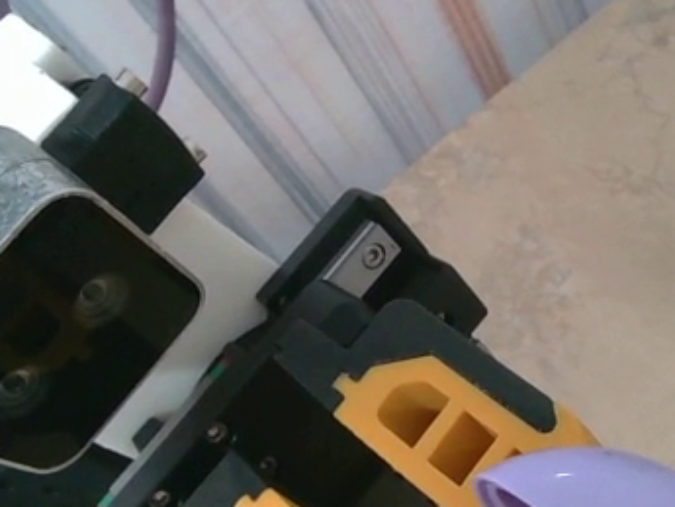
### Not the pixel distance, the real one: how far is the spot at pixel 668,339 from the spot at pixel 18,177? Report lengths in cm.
45.5 centimetres

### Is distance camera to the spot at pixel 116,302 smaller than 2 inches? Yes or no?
No

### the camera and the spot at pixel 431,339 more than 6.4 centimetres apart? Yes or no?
Yes

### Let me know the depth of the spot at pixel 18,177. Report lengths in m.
0.110 metres

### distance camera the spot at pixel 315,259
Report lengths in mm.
167 millimetres

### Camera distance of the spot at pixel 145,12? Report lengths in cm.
64.5 centimetres

